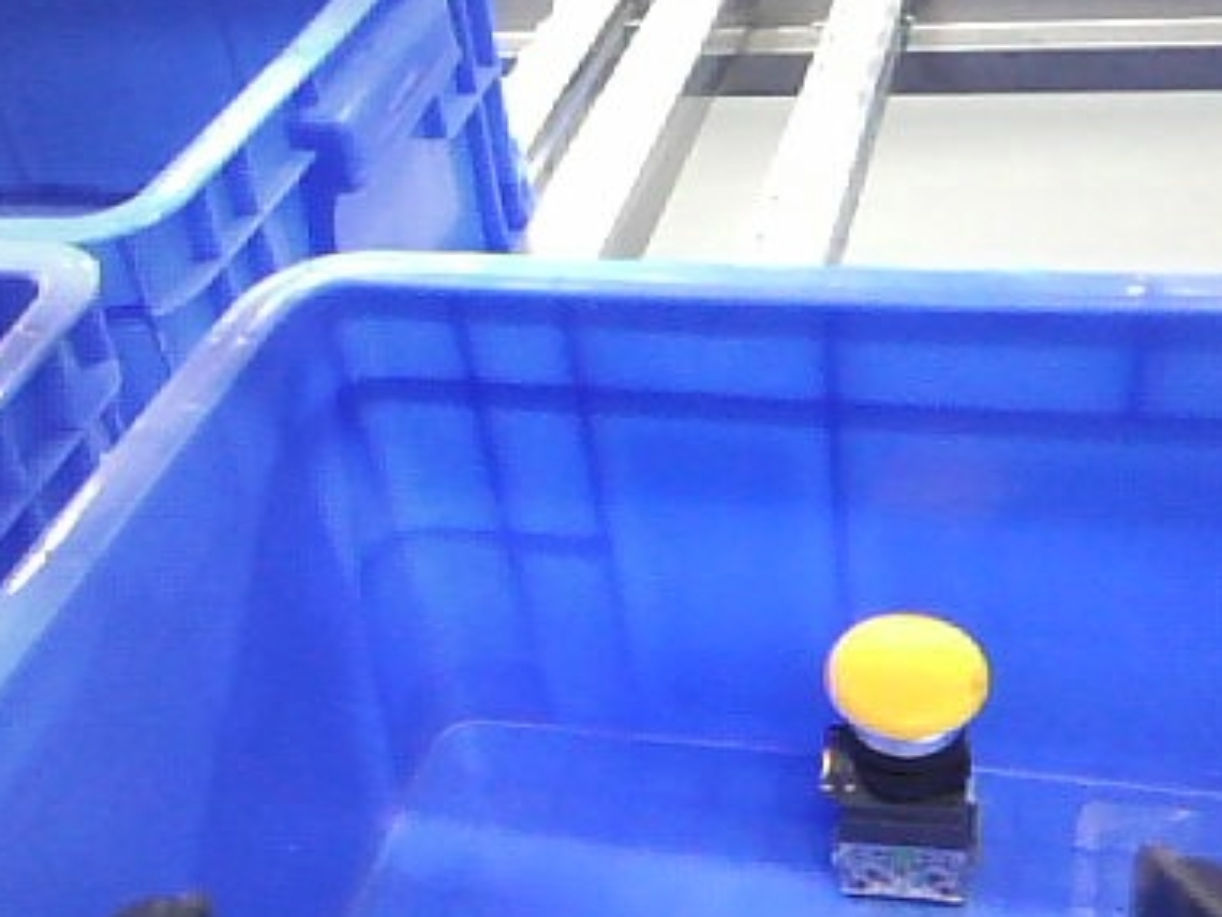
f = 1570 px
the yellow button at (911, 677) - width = 3.7 centimeters
